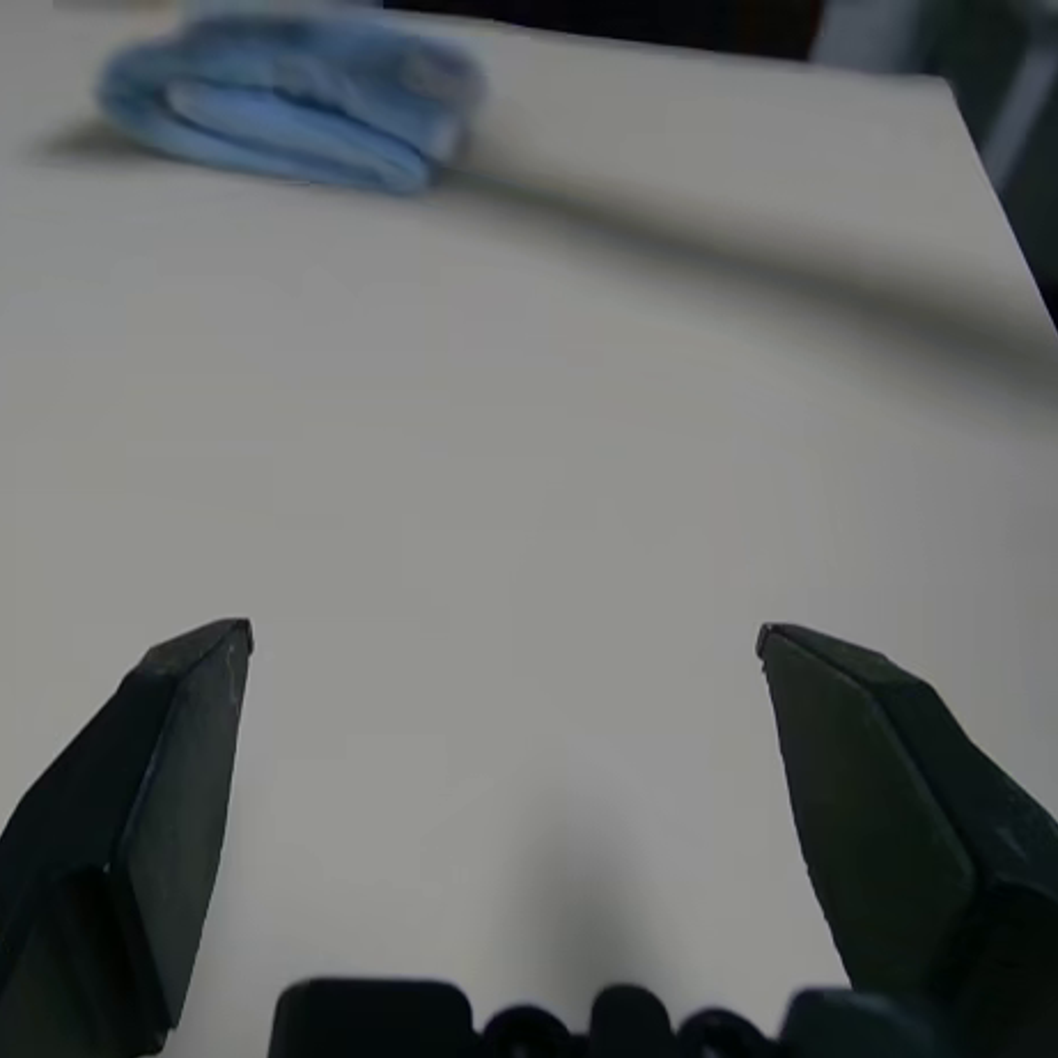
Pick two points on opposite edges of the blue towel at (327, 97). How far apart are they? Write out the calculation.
True size ≈ 19.4 cm
Edge pixels: (109, 63), (467, 119)
Apparent size = √((467 − 109)² + (119 − 63)²) = 362 px
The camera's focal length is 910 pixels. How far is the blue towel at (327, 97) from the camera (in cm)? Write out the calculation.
Distance = focal length × true size ÷ apparent size = 910 × 19.4 ÷ 362 = 48.8 cm
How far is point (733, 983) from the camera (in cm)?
17.4
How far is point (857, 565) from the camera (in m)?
0.27
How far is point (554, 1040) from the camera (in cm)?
6.4
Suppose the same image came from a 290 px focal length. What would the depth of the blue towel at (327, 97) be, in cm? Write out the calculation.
Distance = focal length × true size ÷ apparent size = 290 × 19.4 ÷ 362 = 15.5 cm
